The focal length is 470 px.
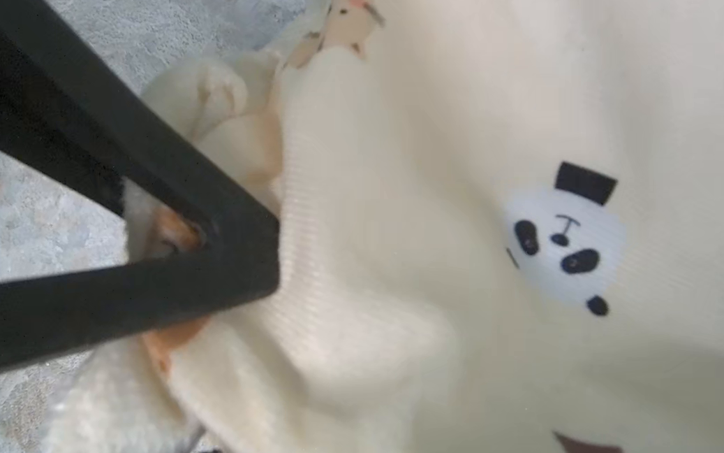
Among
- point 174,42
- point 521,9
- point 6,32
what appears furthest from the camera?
point 174,42

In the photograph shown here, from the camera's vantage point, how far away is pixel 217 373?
77 mm

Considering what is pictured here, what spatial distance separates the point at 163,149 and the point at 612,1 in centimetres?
12.5

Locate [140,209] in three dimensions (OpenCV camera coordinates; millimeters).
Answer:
(-40, -3, 79)

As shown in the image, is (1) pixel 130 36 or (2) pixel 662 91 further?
(1) pixel 130 36

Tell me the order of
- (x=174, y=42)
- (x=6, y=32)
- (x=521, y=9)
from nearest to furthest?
(x=6, y=32) → (x=521, y=9) → (x=174, y=42)

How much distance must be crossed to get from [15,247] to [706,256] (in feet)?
0.990

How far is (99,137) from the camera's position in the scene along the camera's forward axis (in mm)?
68

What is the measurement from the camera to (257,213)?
9.1 cm

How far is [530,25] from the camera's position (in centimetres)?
13.8

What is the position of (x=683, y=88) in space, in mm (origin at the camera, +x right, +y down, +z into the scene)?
(79, -33, 144)

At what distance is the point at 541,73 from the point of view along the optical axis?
0.137m

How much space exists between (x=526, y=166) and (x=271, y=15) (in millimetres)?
198

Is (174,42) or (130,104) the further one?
(174,42)

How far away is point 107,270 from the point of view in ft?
0.211

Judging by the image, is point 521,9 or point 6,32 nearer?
point 6,32

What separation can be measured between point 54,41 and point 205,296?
44 mm

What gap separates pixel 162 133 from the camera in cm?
7.6

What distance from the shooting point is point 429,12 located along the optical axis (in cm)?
13.6

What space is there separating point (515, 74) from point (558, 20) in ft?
0.056

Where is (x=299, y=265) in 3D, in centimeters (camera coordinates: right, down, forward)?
(-1.2, 0.7, 8.7)

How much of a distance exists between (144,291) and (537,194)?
105 millimetres

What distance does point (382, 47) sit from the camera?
0.125 m
